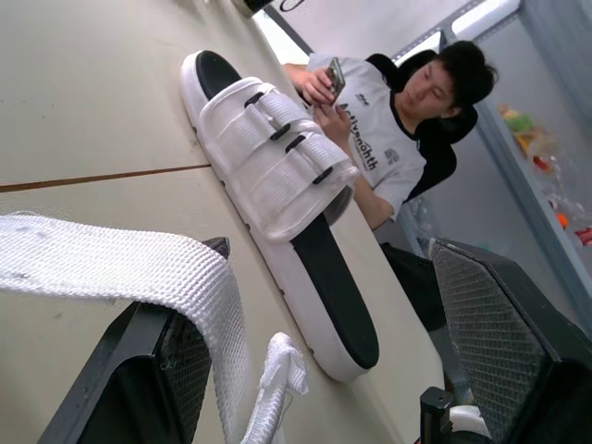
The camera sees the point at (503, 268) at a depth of 0.075 metres.
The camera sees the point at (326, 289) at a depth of 0.248 metres.
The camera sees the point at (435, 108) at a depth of 1.067 metres.
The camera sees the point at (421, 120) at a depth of 1.141 metres.
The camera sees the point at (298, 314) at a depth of 0.246 metres.
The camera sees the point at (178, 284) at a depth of 0.069 metres.
